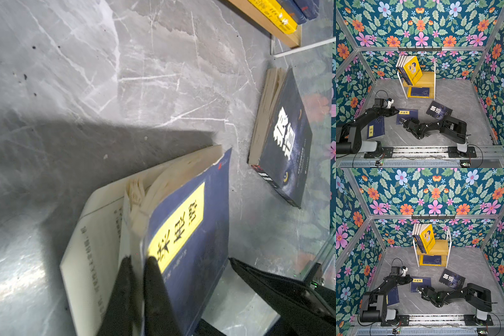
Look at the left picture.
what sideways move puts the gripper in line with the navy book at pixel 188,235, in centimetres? Right by 3.0 cm
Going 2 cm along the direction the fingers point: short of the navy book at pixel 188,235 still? Yep
